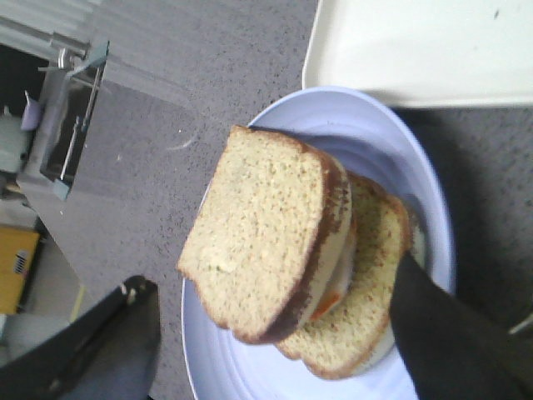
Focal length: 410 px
If the gripper wants to line up with the white tray near (x=415, y=53), which way should it move laterally? right
Is the top bread slice near (x=265, y=242) within 20 centimetres of the gripper's fingertips by straight-line distance? (Y/N) Y
Toward the top bread slice near (x=265, y=242) in the image: is the white tray near (x=415, y=53) moved up or down? down
